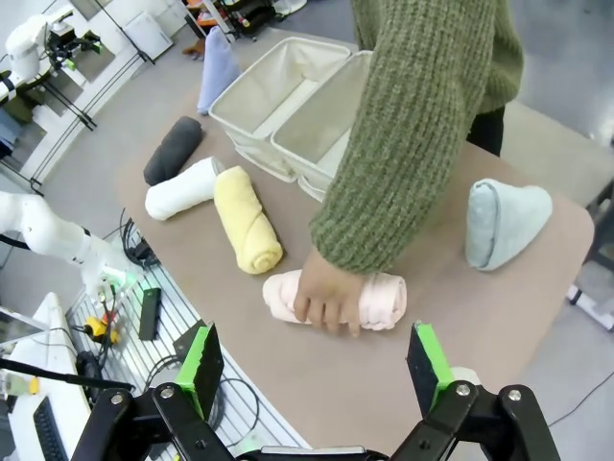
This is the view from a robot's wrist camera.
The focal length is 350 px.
Quick one: the spot at [416, 276] nearer the lens than the spot at [202, 276]? (Y/N)
Y
Distance of the spot at [556, 440] from the lens? A rough figure will do.
approximately 37 inches
From the camera, how far is the spot at [573, 344]? A rough figure will do.
approximately 42 inches
How far is the spot at [540, 284] from where the picture was taken? A rough figure will do.
approximately 18 inches
Which one is less deep in the scene, the spot at [284, 48] or the spot at [227, 76]?
the spot at [284, 48]
What's the spatial distance between the spot at [540, 284] and the spot at [202, 276]? A rough figure will do.
approximately 25 inches
